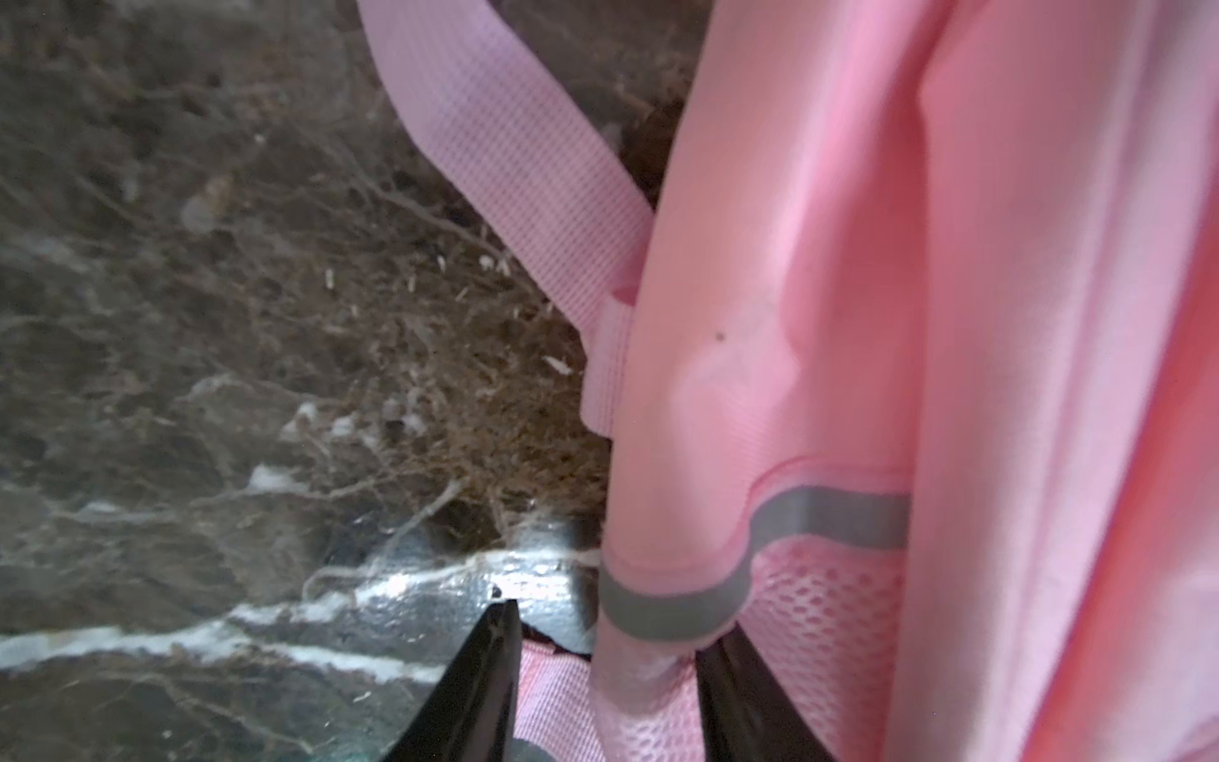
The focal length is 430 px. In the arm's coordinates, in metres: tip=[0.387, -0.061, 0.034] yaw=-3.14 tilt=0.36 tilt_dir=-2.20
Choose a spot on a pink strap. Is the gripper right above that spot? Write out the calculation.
Pink strap: at (514, 165)
Spot straight below the gripper: (606, 620)
Gap right in the picture ≈ -0.016 m
Gap up in the picture ≈ 0.090 m
Picture right, in the arm's axes = (cos(yaw), sin(yaw)) = (cos(-3.14), sin(-3.14)) = (-1.000, -0.002)
Picture up, in the arm's axes = (-sin(yaw), cos(yaw)) = (0.002, -1.000)
Move = gap right × picture right + gap up × picture up = -0.016 × (-1.000, -0.002) + 0.090 × (0.002, -1.000) = (0.016, -0.090) m
Goal = tip + move = (0.387, -0.061) + (0.016, -0.090) = (0.403, -0.151) m
Length of the move = √(0.016² + (-0.090)²) = 0.091 m
Lined up (within 0.02 m)? 0.091 ≥ 0.02, so no
